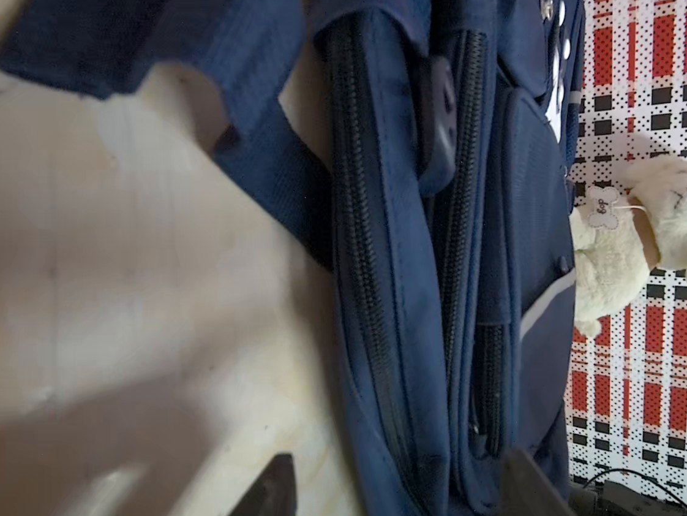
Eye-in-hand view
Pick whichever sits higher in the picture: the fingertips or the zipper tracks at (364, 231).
the zipper tracks at (364, 231)
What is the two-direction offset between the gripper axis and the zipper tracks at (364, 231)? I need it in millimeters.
left by 8 mm and up by 38 mm
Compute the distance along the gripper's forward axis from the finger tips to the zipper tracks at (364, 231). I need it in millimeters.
~40 mm
